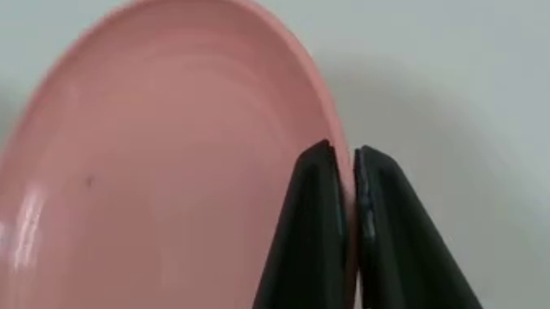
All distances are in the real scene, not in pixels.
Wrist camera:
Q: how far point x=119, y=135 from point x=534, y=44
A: 16.7 cm
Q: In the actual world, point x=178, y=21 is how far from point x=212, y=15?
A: 1.6 cm
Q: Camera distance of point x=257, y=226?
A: 14.8 cm
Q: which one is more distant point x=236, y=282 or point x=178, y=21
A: point x=178, y=21
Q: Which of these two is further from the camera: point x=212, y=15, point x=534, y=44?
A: point x=534, y=44
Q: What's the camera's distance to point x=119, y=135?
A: 18.7 cm
